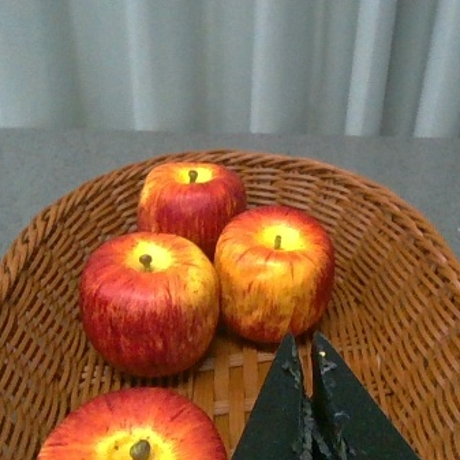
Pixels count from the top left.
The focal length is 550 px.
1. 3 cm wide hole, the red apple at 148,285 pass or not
no
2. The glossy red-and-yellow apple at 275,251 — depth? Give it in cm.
28.1 cm
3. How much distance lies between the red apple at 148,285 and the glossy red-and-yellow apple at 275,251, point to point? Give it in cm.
6.8 cm
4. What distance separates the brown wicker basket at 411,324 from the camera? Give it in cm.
28.7 cm
